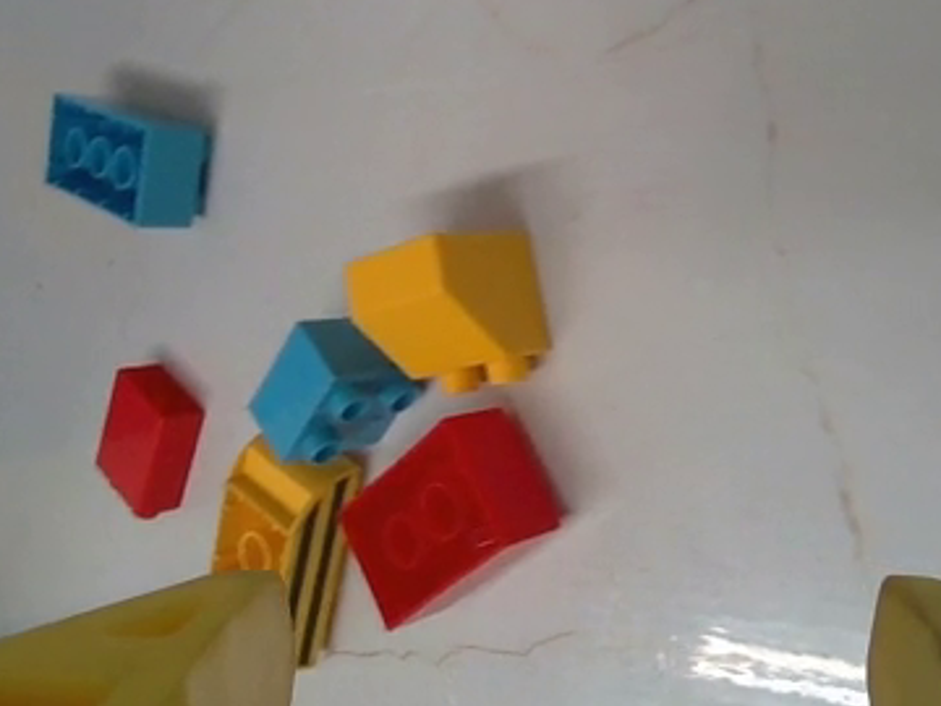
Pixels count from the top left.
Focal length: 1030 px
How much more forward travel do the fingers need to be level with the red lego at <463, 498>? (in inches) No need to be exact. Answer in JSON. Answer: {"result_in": 4}
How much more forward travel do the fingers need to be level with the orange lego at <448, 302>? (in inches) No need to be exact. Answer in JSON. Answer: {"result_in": 5}
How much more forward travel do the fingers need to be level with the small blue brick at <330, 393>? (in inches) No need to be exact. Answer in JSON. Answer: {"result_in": 5}
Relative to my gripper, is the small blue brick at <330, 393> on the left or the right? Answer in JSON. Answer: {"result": "left"}
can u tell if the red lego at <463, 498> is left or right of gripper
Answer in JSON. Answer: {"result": "left"}
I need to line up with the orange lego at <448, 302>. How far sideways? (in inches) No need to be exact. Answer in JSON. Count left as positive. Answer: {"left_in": 1}
